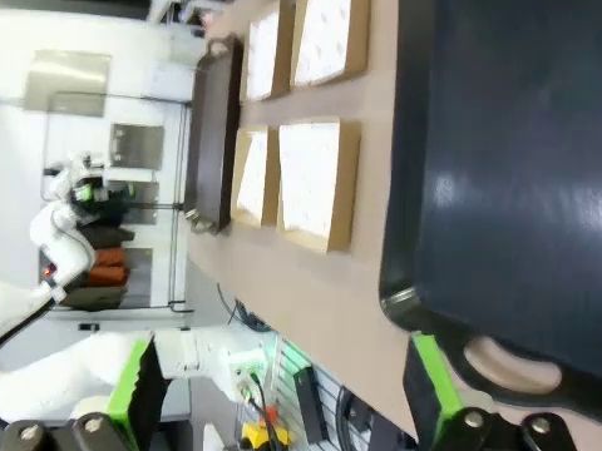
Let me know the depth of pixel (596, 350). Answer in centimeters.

roughly 23.9 centimeters

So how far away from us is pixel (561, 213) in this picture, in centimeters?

roughly 26.9 centimeters

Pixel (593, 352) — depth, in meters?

roughly 0.240 meters

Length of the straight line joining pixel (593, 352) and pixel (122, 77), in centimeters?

roughly 413.4 centimeters

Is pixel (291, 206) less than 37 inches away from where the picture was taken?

yes

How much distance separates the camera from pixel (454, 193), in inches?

roughly 14.0 inches

